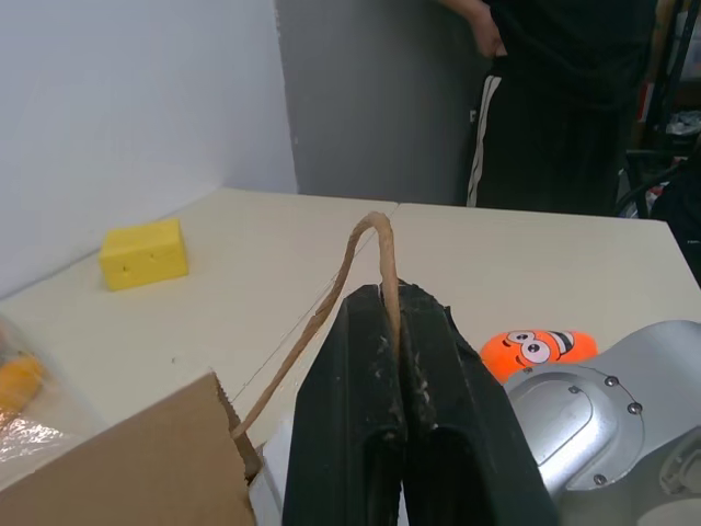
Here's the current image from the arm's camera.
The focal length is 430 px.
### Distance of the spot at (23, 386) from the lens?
It's 36.5cm away.

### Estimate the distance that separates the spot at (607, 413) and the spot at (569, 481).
approx 3.3cm

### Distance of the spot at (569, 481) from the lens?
Looks like 16.7cm.

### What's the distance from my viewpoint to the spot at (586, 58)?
84.5cm, roughly.

